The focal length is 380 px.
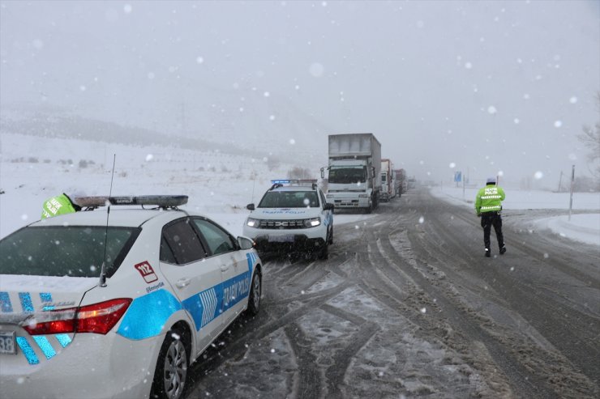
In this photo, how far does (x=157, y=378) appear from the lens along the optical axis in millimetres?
2678

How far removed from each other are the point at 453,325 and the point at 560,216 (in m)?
18.4

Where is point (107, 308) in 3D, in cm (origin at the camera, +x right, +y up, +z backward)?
(-116, -66, -232)

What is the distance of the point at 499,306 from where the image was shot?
5477mm

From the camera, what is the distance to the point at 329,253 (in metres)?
9.80

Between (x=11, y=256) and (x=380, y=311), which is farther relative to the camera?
(x=380, y=311)

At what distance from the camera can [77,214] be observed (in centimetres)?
355

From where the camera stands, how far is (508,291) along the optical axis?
6250 millimetres

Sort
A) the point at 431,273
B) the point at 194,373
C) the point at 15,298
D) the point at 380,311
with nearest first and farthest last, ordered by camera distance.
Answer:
the point at 15,298 → the point at 194,373 → the point at 380,311 → the point at 431,273

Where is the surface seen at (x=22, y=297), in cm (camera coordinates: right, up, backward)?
(-165, -58, -228)

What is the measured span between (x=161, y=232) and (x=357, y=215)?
60.8 ft

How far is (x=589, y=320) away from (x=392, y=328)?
2.57 metres

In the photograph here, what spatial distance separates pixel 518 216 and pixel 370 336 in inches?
749

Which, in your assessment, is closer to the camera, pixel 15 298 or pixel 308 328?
pixel 15 298

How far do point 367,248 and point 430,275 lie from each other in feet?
10.2

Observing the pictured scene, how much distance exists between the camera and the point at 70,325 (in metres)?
2.21

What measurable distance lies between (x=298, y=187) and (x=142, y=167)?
184ft

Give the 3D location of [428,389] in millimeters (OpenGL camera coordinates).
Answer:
(1079, -1599, -3225)

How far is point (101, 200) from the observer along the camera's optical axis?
183 inches

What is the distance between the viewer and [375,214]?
21.7 meters

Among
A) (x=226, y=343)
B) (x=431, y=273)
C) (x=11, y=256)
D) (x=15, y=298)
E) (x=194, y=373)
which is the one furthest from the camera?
(x=431, y=273)

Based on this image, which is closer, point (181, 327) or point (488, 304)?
point (181, 327)

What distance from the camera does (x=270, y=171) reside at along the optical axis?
246ft
